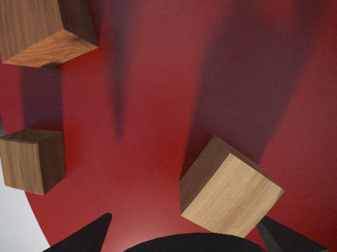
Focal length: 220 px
The 3D distance between the cube at (226, 190) and the block at (41, 12) comes to 14.9 centimeters.
From the viewpoint of this photo, the block at (41, 12) is 9.5 centimeters away.
The distance from the camera to the surface at (154, 218) is 17.9 centimeters.
